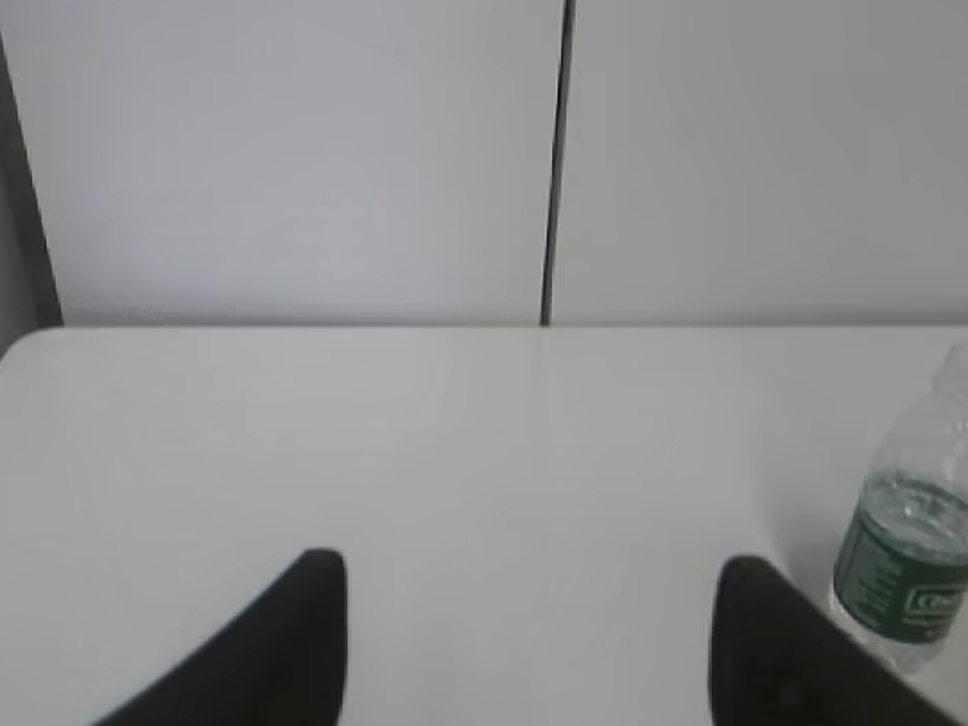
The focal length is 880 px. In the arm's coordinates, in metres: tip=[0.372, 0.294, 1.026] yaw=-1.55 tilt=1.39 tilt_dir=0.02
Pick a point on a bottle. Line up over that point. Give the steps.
Bottle: pixel (920, 517)
Going straight down, the gripper lands: below the image
Offset right in the image ~ 0.186 m
Offset up in the image ~ 0.229 m
Image right, in the arm's axes = (cos(yaw), sin(yaw)) = (cos(-1.55), sin(-1.55)) = (0.021, -1.000)
Image up, in the arm's axes = (-sin(yaw), cos(yaw)) = (1.000, 0.021)
Move = offset right * image right + offset up * image up = 0.186 * (0.021, -1.000) + 0.229 * (1.000, 0.021) = (0.233, -0.181) m
Target = tip + move = (0.372, 0.294) + (0.233, -0.181) = (0.605, 0.113) m
Distance to move = sqrt(0.233**2 + (-0.181)**2) = 0.295 m
Lined up already (within 0.02 m)? 0.295 >= 0.02, so no
